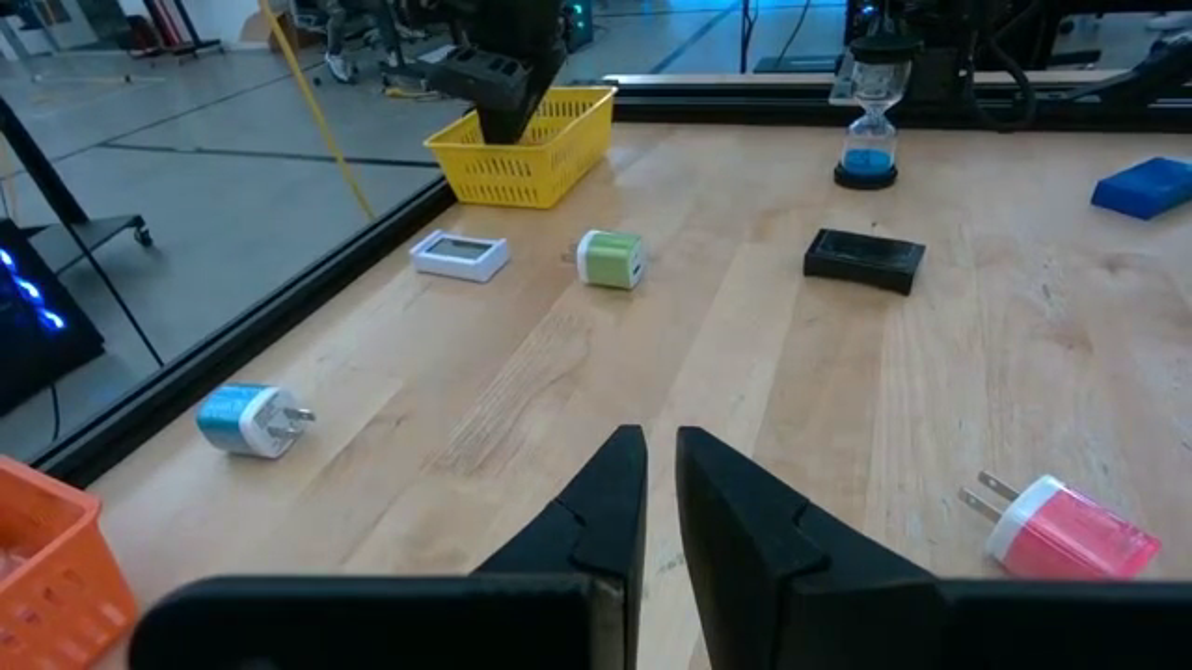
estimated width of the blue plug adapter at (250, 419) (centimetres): 3
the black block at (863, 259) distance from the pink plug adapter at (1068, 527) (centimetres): 19
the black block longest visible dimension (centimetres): 6
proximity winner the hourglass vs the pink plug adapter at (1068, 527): pink plug adapter
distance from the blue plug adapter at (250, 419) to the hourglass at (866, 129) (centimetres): 44
